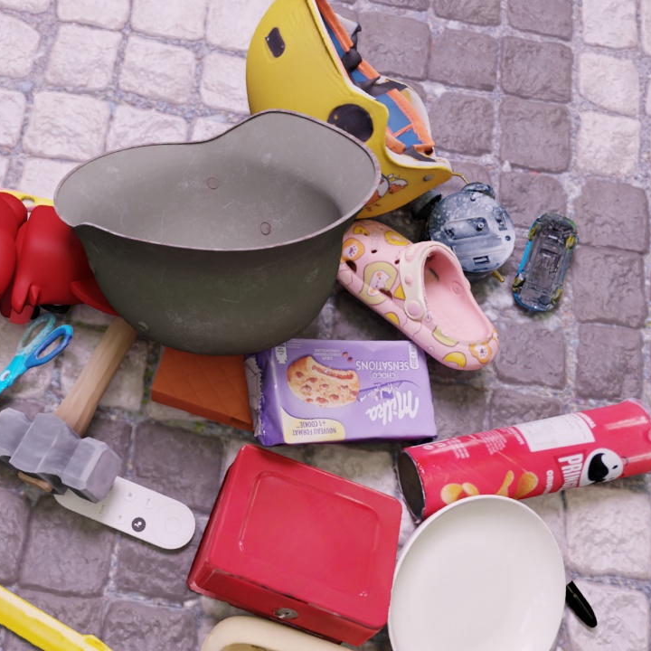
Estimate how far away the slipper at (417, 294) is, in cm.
78.4
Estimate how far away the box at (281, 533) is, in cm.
70.6
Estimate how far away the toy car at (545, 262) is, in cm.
84.8
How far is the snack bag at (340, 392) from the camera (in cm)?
75.1
